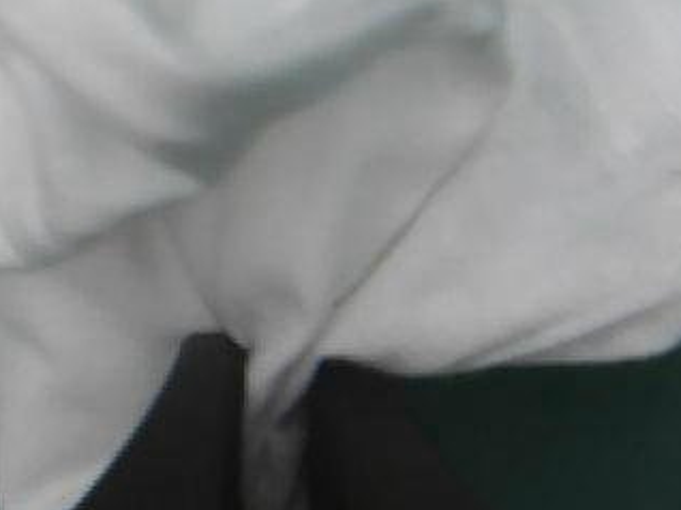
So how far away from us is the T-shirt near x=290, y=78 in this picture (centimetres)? The T-shirt near x=290, y=78 sits about 11.1 centimetres away.
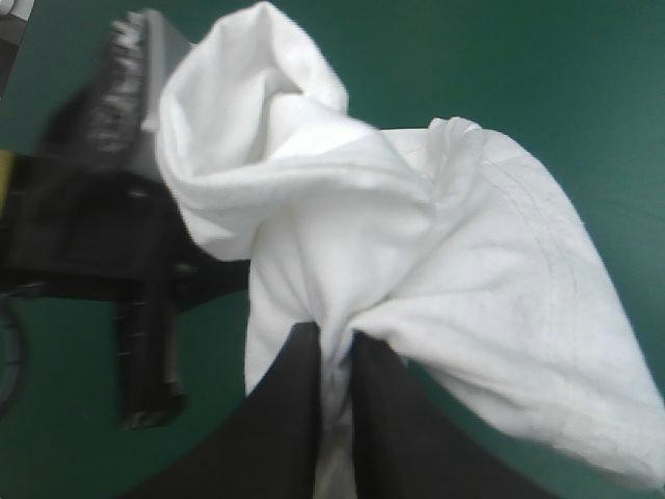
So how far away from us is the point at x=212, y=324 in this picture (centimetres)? The point at x=212, y=324 sits about 38.8 centimetres away.
